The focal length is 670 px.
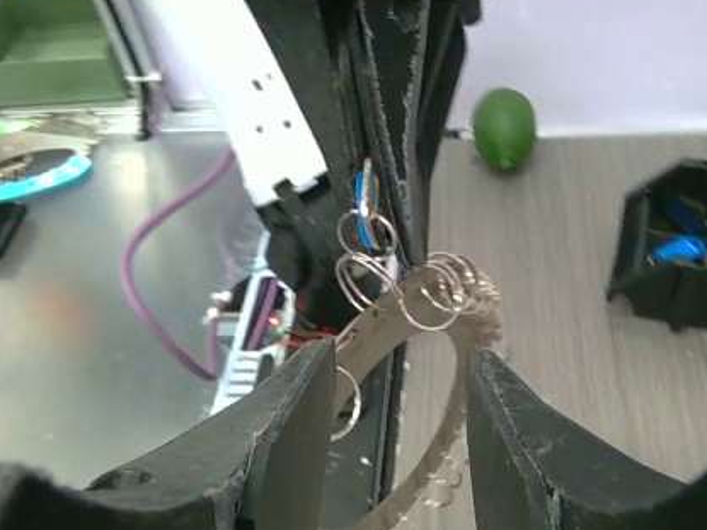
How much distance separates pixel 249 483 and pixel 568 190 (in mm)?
591

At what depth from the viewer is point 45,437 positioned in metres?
0.514

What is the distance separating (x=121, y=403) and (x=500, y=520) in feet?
1.582

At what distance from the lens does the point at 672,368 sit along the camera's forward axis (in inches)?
18.68

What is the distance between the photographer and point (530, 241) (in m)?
0.580

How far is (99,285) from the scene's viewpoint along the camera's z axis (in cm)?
61.5

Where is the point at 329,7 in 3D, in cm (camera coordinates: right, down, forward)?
(-0.6, -6.4, 16.7)

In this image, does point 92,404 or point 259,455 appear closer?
point 259,455

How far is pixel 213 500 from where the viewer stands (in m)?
0.063

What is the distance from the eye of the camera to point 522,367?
49.5 cm

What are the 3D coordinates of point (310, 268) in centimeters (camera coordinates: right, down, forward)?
(-2.8, 0.2, 45.3)

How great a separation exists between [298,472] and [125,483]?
0.035 meters

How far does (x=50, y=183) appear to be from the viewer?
71.1 centimetres

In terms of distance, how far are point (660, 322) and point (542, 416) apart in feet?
1.501

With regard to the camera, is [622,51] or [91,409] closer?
[91,409]

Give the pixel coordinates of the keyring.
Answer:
(433, 401)

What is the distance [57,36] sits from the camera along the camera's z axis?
95.0cm

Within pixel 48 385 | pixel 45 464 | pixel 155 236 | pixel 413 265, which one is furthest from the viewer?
pixel 155 236
